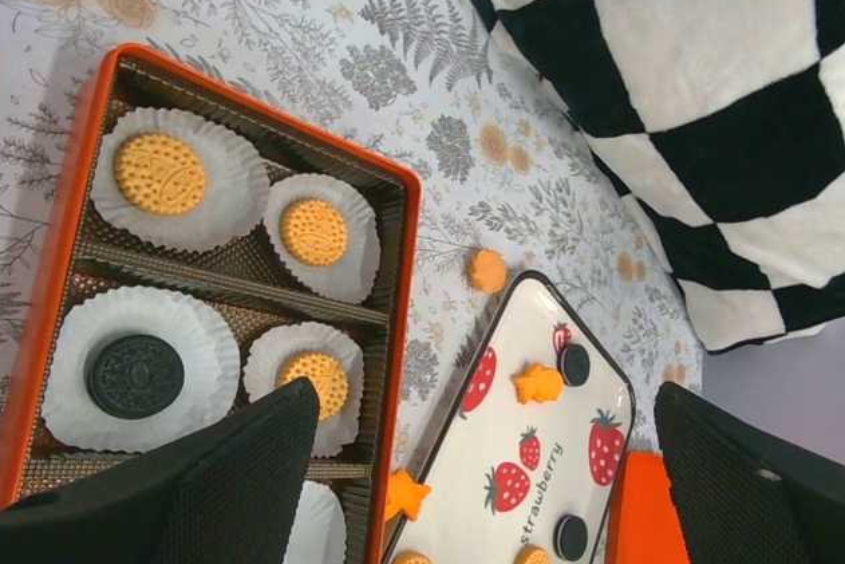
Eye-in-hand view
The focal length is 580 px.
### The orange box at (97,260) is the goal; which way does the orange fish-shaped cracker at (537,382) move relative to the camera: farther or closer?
Closer

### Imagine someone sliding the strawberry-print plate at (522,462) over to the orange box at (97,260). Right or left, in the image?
Left

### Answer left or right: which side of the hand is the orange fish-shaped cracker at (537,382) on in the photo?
Right

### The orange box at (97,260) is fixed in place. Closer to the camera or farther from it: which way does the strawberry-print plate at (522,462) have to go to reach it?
Closer

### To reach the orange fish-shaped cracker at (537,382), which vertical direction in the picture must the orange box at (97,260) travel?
Down

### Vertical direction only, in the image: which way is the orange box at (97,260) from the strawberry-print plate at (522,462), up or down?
Up

